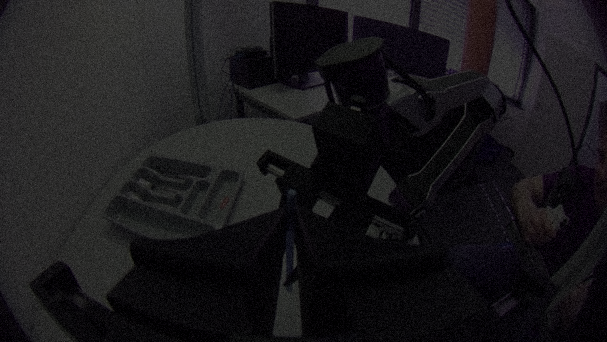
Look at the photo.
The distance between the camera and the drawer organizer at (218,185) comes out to 22 in.
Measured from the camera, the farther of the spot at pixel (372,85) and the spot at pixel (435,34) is the spot at pixel (435,34).
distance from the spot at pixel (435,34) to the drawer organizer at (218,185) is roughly 101 in
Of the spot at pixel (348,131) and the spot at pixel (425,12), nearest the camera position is the spot at pixel (348,131).
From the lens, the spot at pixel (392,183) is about 24 in away.
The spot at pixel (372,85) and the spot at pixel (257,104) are 42 in apart.
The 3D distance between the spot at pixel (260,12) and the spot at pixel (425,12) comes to 70 in.
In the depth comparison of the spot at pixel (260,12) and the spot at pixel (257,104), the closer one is the spot at pixel (257,104).
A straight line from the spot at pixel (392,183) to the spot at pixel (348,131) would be 22 in long.
